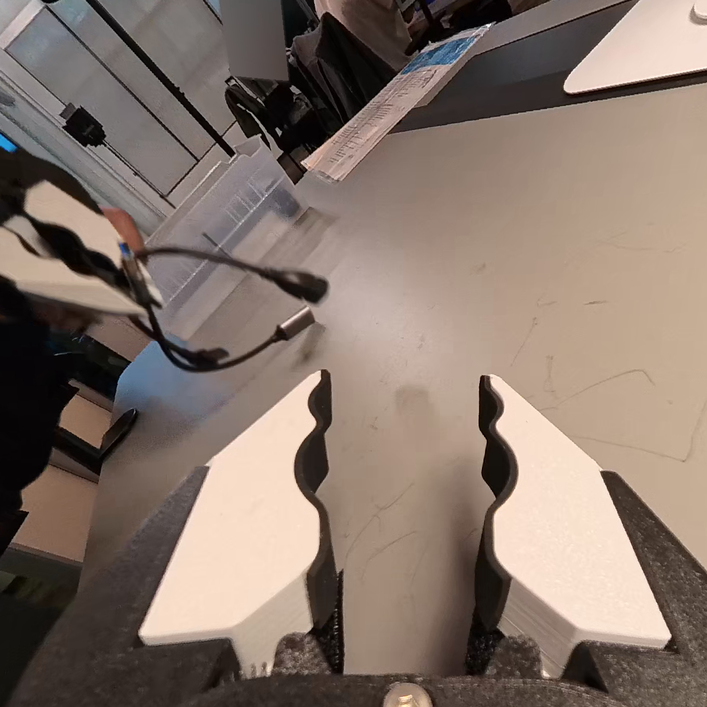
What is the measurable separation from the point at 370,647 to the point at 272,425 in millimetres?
117

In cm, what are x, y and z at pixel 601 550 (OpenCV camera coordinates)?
(4.4, 3.5, 6.6)

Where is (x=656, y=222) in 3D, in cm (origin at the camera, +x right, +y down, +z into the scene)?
(15.0, -6.3, 20.5)

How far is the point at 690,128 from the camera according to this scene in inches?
9.08

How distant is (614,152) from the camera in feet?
0.865

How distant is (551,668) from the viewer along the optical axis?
5.7 centimetres

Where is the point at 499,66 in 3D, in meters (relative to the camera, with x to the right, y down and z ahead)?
(0.165, -0.307, 0.504)

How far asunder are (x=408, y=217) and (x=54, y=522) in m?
2.927

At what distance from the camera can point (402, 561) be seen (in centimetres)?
17.7

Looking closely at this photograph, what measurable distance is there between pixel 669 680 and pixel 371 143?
68.9 centimetres

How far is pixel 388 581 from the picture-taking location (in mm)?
175

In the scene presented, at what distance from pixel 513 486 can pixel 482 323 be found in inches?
6.84

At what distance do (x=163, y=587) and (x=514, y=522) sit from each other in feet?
0.199

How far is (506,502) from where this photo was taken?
79 millimetres

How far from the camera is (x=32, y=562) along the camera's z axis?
217.2 cm

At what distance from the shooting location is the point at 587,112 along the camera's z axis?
316 millimetres

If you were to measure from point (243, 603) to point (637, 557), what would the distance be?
66 mm

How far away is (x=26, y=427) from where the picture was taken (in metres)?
0.429
